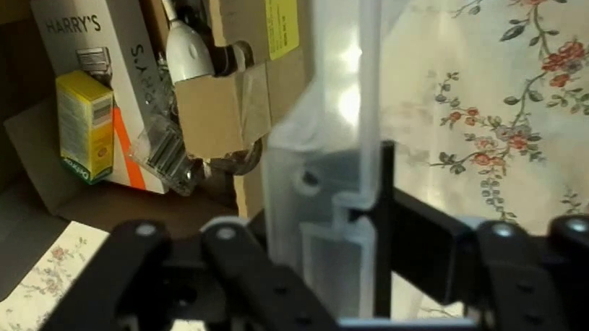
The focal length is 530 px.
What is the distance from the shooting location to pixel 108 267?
106 mm

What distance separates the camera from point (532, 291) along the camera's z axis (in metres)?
0.101

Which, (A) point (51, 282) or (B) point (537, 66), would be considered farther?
(A) point (51, 282)

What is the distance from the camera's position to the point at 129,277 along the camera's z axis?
0.103m

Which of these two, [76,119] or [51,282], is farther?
[51,282]

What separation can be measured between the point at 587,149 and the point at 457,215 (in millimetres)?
268

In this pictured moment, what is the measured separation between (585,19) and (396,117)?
133mm

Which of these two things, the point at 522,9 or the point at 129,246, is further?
the point at 522,9

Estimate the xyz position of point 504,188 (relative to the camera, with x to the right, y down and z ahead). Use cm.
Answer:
(15.1, 1.6, 40.4)

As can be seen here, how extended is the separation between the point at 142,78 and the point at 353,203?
31.4cm

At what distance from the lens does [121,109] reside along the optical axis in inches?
16.41

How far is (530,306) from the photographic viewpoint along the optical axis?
9.7 cm

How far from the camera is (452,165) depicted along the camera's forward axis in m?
0.409

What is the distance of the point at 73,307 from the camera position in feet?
0.309

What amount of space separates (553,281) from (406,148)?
31.7 cm

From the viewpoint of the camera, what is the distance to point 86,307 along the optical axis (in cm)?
9.4

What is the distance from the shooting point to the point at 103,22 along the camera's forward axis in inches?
14.97

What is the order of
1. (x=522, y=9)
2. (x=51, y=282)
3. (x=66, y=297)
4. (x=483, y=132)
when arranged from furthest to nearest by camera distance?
1. (x=51, y=282)
2. (x=483, y=132)
3. (x=522, y=9)
4. (x=66, y=297)

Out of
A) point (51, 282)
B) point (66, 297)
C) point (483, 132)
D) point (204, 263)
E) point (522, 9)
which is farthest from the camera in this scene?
point (51, 282)

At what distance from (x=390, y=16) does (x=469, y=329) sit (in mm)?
308

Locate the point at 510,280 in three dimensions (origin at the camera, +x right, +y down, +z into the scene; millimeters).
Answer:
(40, 21, 104)

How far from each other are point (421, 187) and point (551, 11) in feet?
0.502

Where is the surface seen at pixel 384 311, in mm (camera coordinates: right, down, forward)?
(24, 40, 151)
